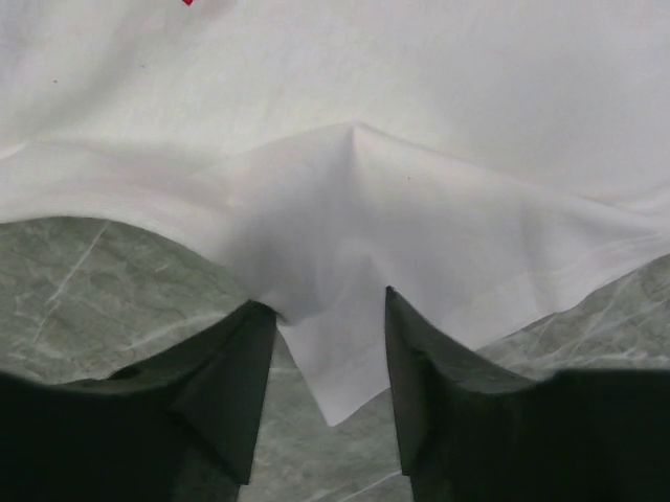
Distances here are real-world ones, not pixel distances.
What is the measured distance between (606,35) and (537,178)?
5.5 cm

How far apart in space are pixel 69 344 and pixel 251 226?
10.9 centimetres

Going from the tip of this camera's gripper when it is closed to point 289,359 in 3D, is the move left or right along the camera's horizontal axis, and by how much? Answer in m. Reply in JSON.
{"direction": "left", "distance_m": 0.019}

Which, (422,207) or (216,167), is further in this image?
(422,207)

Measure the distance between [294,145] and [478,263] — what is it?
0.307 ft

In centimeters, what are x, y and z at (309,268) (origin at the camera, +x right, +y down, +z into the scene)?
(-1.3, 0.7, 15.3)

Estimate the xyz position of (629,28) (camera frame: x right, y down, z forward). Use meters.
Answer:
(0.105, -0.081, 0.149)

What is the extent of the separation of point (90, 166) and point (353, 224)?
0.09m

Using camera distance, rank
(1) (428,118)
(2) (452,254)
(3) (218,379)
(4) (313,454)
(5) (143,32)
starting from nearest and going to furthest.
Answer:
(3) (218,379) < (5) (143,32) < (1) (428,118) < (2) (452,254) < (4) (313,454)

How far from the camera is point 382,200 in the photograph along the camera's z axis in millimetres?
161

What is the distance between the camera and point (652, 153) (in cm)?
16.9

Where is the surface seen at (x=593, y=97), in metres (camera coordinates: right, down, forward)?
(0.096, -0.058, 0.157)

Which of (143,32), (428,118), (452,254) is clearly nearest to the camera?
(143,32)

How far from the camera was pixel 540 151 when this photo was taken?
0.534ft

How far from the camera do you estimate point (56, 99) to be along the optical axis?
133 millimetres

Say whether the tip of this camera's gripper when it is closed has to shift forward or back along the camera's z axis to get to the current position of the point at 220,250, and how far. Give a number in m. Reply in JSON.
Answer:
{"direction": "back", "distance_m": 0.035}

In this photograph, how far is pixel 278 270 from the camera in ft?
0.46

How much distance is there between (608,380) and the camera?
1.30 inches

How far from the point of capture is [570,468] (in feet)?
0.11

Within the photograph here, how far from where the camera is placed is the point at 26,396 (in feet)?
0.13

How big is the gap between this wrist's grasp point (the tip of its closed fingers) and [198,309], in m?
0.06

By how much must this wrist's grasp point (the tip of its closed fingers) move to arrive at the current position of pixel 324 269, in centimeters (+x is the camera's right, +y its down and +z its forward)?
(-0.2, -1.0, 1.2)

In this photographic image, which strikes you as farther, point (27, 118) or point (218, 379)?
point (27, 118)

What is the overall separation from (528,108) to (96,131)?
0.16m

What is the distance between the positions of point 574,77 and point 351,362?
0.15 meters

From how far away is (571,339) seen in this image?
0.668 feet

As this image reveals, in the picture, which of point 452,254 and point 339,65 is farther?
point 452,254
